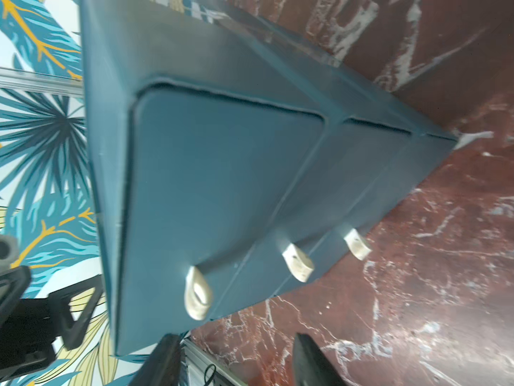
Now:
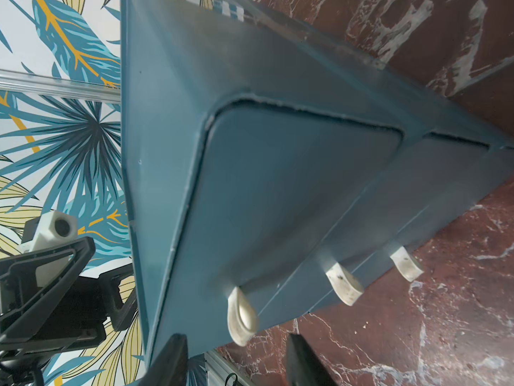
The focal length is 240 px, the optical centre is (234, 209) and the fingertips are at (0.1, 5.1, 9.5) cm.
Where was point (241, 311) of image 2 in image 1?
[197, 287]
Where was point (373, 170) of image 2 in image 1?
[301, 152]
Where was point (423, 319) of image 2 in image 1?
[375, 294]
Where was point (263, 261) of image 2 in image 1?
[213, 240]
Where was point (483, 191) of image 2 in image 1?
[418, 175]
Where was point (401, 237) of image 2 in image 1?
[351, 219]
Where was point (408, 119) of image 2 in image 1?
[329, 105]
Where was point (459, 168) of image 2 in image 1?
[387, 153]
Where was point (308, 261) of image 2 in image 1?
[262, 242]
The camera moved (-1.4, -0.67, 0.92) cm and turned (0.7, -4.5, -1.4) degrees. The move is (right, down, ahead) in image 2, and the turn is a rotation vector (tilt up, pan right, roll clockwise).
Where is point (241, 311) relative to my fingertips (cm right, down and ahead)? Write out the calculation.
Match in image 1: (197, 287)
Lens distortion: small
Corrected for the turn = (197, 287) rotated by (-0.7, 4.5, 1.4) degrees = (214, 289)
Shift in x = 214 − 241 = -27 px
Pixels from centre = 214 − 234 = -20 px
Depth = (focal length × move right − pixels from centre × move ahead) / shift = (240 × (-1.4) − (-20) × 0.92) / (-27) = (-336 − (-18.4)) / (-27) = -317.6 / (-27) = 11.8 cm
Right of the camera ≈ 0.3 cm
Down from the camera ≈ 4.7 cm
Offset = (right, down, depth) − fingertips = (0.3, 4.7, 11.8) − (0.1, 5.1, 9.5) = (0.2, -0.4, 2.3) cm
Between the fingers? no
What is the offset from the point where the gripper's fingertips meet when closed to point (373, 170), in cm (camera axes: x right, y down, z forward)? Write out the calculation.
Match in image 1: (301, 152)
Lens distortion: small
Corrected for the turn = (301, 152) rotated by (-0.7, 4.5, 1.4) degrees = (323, 156)
Shift in x = 323 − 373 = -50 px
Pixels from centre = 323 − 234 = 89 px
Depth = (focal length × move right − pixels from centre × move ahead) / shift = (240 × (-1.4) − 89 × 0.92) / (-50) = (-336 − 81.88) / (-50) = -417.88 / (-50) = 8.4 cm
Right of the camera = (x − centre x) × depth / focal length = (373 − 234) × 8.4 / 240 = 4.9 cm
Down from the camera = (y − centre y) × depth / focal length = (170 − 209) × 8.4 / 240 = -1.4 cm
Offset = (right, down, depth) − fingertips = (4.9, -1.4, 8.4) − (0.1, 5.1, 9.5) = (4.8, -6.5, -1.1) cm
Between the fingers? no
